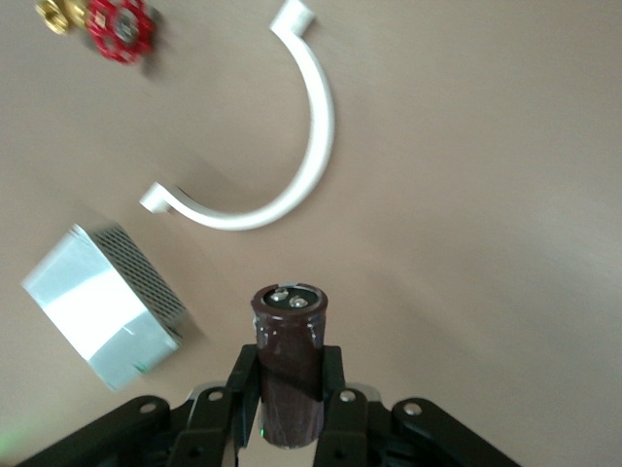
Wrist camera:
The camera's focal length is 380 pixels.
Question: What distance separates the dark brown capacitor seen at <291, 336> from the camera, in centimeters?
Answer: 13.8 centimeters.

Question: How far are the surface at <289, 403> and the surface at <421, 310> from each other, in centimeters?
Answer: 18.6 centimeters.

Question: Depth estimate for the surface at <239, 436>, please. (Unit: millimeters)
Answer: 124 millimeters.

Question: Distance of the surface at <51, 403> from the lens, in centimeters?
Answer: 43.0 centimeters.

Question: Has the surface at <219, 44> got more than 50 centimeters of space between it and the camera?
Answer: No.

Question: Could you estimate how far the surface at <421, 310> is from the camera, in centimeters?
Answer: 30.4 centimeters.

